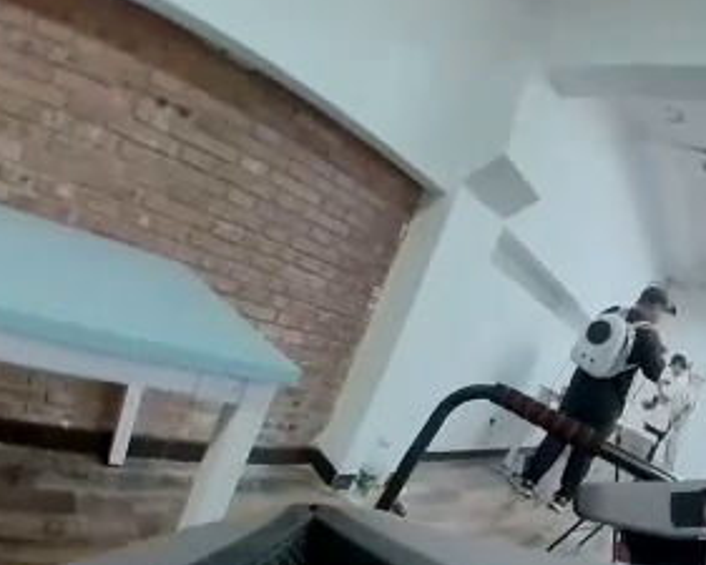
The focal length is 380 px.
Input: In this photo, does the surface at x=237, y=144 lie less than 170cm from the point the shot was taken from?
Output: Yes
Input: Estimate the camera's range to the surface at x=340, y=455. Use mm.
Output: 1490mm
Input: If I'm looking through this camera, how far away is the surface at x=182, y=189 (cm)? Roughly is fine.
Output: 102cm
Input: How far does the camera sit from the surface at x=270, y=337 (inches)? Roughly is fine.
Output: 52in
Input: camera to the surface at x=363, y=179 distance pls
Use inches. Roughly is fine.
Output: 56in
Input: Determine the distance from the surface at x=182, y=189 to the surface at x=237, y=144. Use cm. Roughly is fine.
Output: 22cm
